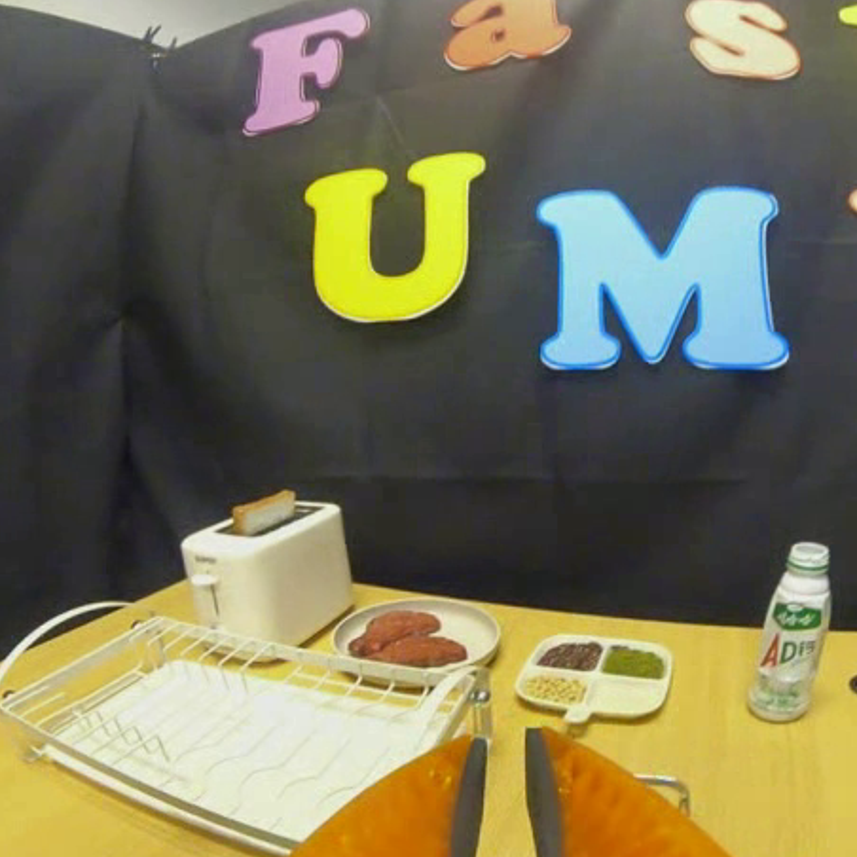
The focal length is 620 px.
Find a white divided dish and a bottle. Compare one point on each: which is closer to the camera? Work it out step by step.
White divided dish: pixel (596, 675), depth ≈ 62.4 cm
Bottle: pixel (791, 634), depth ≈ 50.5 cm
Depths: 50.5 < 62.4
Closer: bottle
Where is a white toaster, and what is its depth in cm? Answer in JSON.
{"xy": [266, 569], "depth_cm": 63.9}
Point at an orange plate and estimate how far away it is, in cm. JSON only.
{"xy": [393, 838], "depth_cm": 9.0}
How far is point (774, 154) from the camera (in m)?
0.698
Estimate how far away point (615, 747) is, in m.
0.513
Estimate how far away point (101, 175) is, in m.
0.797
